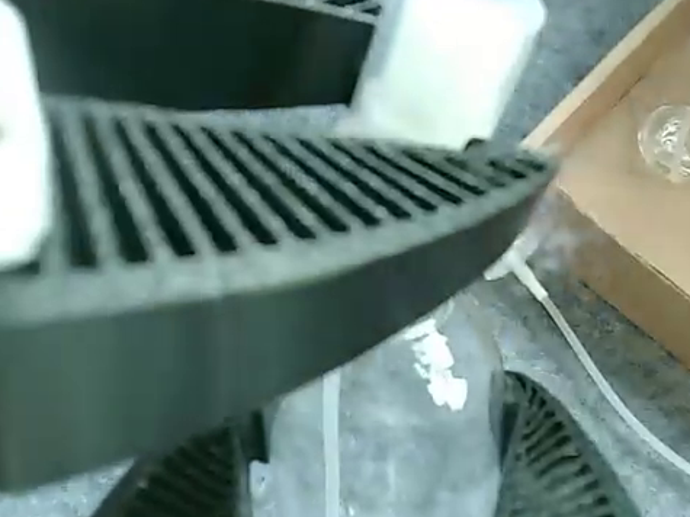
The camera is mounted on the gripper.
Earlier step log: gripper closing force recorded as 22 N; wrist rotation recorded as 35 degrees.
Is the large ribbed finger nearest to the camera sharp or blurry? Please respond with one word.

Blurry

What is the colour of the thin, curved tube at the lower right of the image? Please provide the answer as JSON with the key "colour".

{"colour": "white"}

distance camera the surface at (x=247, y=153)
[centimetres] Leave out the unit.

7.1

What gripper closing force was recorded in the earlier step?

22 N

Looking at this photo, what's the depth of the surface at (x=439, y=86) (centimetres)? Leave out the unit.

9.2

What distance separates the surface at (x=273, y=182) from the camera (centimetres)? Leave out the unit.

6.9

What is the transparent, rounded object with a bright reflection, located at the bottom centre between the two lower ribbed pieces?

A clear bottle or similar container

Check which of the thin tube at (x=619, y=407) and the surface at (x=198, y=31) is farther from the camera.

thin tube at (x=619, y=407)

